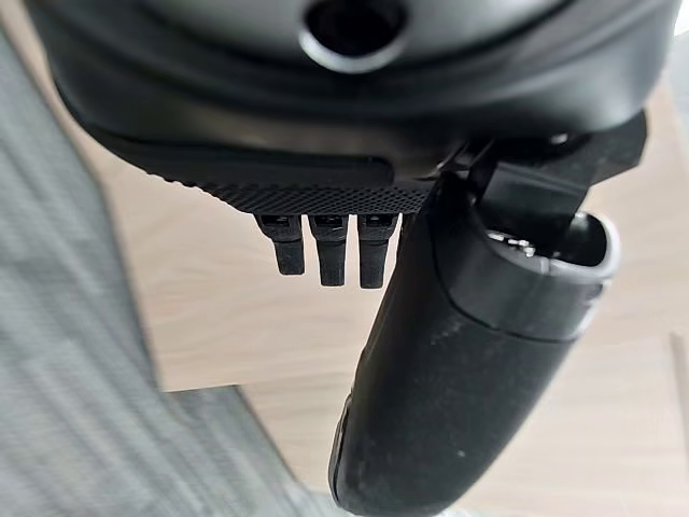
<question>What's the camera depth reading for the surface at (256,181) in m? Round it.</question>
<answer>0.06 m</answer>
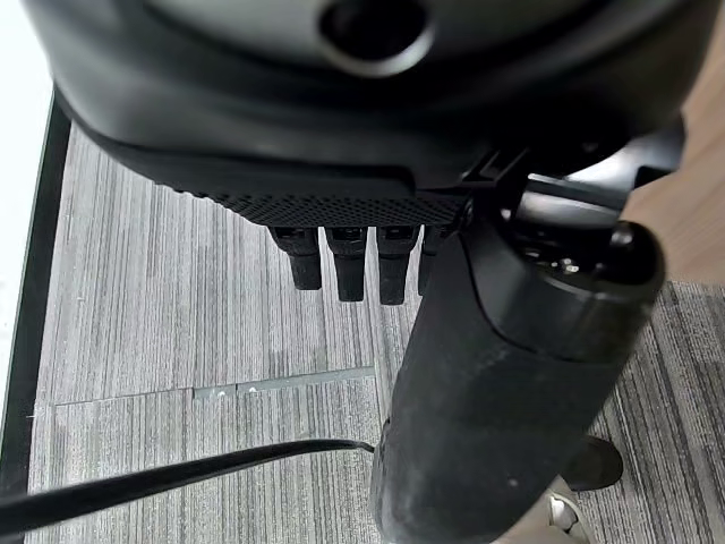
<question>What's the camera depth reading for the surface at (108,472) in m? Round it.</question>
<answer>0.53 m</answer>
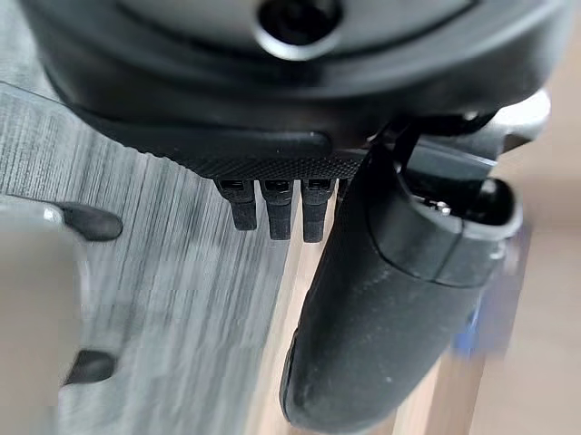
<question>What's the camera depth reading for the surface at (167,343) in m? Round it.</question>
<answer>0.63 m</answer>
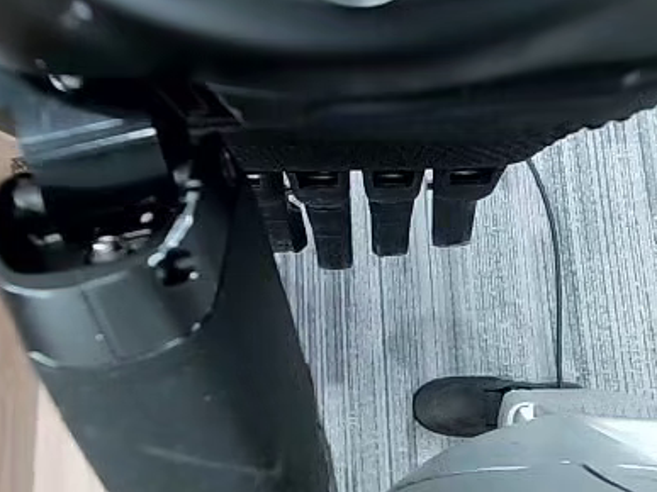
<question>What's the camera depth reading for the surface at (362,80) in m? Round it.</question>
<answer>0.06 m</answer>
